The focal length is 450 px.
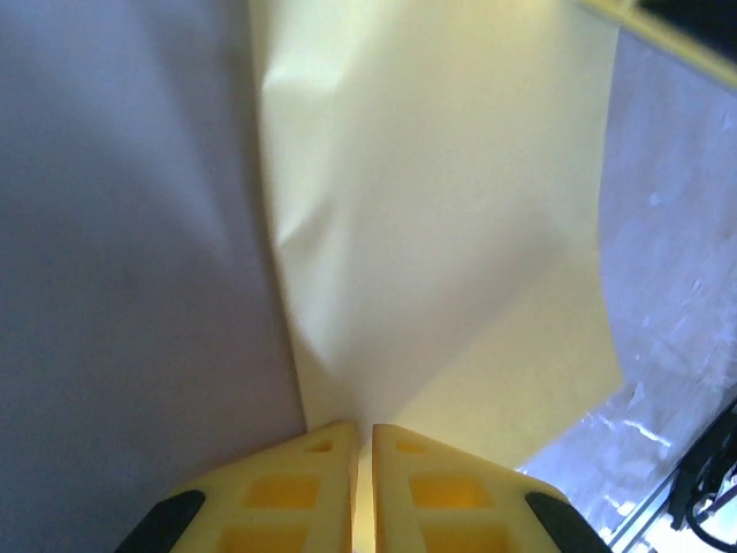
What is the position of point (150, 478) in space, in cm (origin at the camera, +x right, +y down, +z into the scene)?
(-3.2, 3.0, 6.9)

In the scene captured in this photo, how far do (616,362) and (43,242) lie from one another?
0.18 m

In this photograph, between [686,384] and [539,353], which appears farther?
[686,384]

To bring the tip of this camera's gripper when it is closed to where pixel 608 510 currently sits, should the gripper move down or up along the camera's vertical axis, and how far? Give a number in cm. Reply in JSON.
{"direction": "down", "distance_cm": 8.4}

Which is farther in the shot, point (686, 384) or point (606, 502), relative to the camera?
point (686, 384)

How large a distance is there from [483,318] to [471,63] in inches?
2.25

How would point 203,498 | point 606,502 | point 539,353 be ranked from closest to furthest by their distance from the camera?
point 203,498
point 539,353
point 606,502

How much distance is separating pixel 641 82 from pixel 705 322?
0.549 feet

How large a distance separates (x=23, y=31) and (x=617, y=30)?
0.384 ft

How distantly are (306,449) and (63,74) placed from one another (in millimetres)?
63

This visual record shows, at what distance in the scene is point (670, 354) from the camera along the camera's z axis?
21.1 centimetres

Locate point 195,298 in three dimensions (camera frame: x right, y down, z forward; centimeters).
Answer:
(-2.4, 0.3, 6.4)

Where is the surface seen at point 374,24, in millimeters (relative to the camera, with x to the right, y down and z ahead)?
(2, -38, 68)

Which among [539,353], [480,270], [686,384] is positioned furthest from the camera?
[686,384]

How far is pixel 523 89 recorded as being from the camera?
92mm

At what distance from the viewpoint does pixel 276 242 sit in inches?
2.73

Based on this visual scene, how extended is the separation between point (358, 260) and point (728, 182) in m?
0.19

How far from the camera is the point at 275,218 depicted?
2.68 inches

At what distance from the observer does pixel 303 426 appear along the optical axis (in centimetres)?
8.5

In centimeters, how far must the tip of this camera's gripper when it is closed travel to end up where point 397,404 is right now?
1.2

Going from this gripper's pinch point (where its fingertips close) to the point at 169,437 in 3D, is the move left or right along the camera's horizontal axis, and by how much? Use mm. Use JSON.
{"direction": "left", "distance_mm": 30}

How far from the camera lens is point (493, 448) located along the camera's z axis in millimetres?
133

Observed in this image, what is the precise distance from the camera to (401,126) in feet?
0.25

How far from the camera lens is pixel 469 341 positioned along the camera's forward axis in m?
0.11

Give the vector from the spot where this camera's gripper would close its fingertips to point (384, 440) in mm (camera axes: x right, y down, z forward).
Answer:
(3, -6, -13)

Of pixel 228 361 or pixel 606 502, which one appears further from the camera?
pixel 606 502

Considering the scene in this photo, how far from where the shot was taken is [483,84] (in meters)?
0.09
